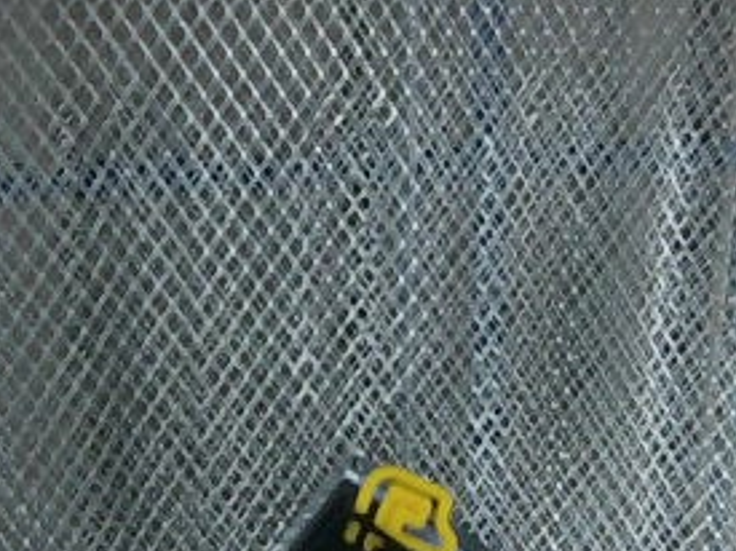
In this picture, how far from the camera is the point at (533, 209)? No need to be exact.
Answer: Estimated at 285 millimetres.
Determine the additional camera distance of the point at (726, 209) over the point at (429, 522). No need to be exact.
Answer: The gap is 99 millimetres.
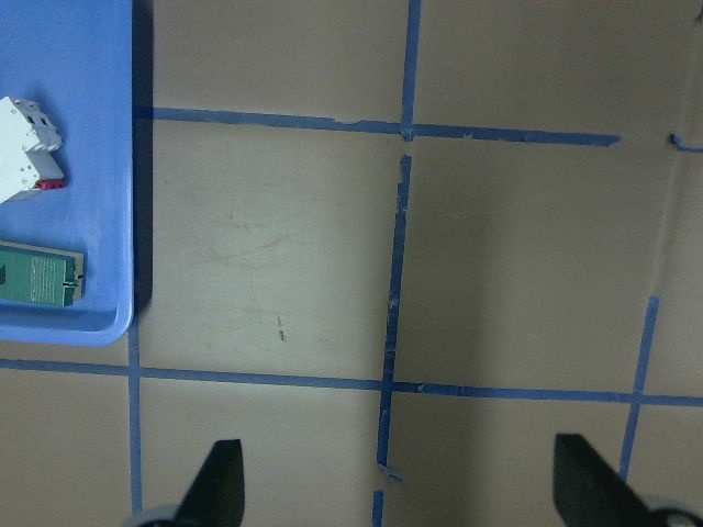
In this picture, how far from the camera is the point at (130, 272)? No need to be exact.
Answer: Estimated at 434 millimetres.
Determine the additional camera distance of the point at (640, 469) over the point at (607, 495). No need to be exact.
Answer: The gap is 391 millimetres.
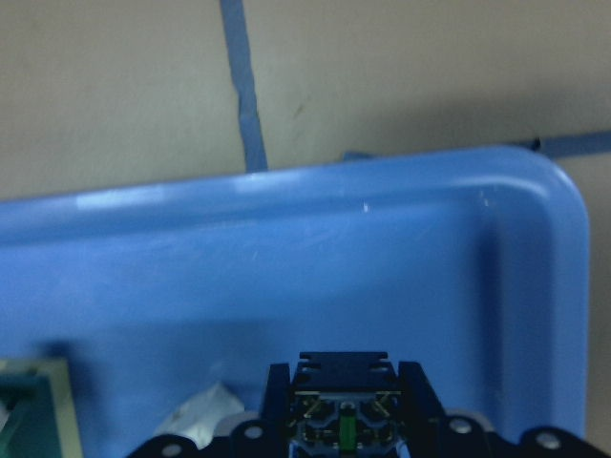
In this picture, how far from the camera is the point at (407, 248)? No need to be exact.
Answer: Estimated at 216 millimetres.
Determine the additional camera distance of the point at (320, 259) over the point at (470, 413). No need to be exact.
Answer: The gap is 100 millimetres.
